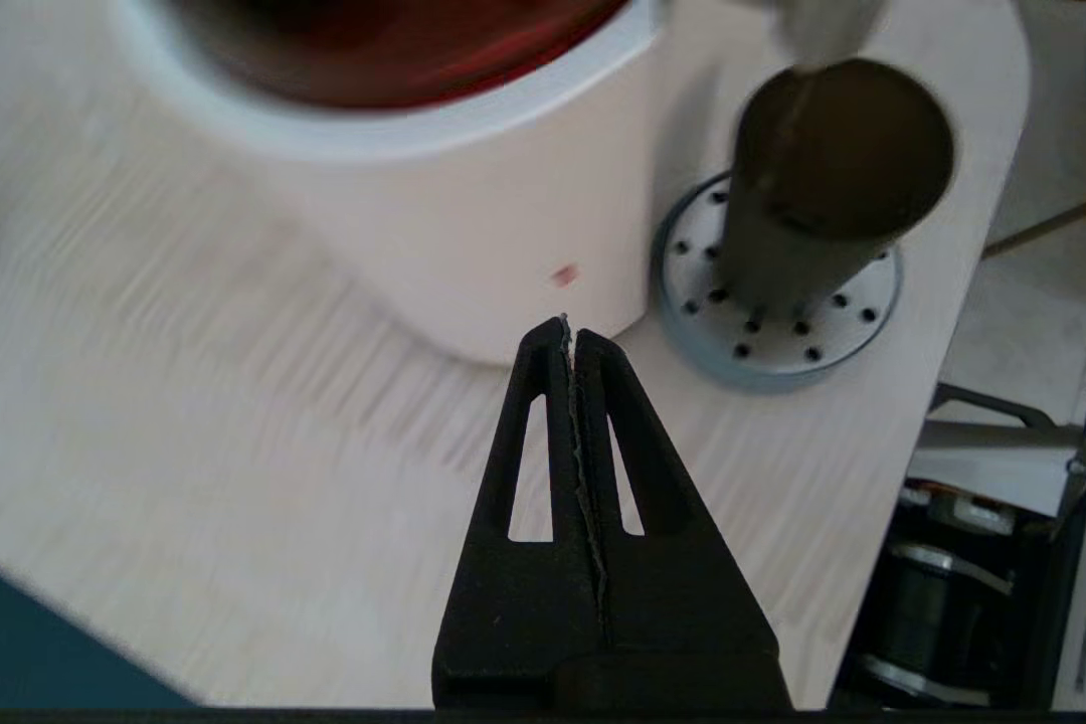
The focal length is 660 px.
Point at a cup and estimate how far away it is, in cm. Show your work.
Position in the image: (826, 191)
Edge pixels: (817, 300), (862, 59)
Apparent span = sqrt((862 - 817)^2 + (300 - 59)^2) = 245 px
Real span: about 10.0 cm
Depth = focal length * real span / apparent span = 660 * 10.0 / 245 = 26.9 cm
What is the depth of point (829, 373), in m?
0.353
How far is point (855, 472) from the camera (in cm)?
35.8
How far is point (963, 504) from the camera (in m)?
0.809
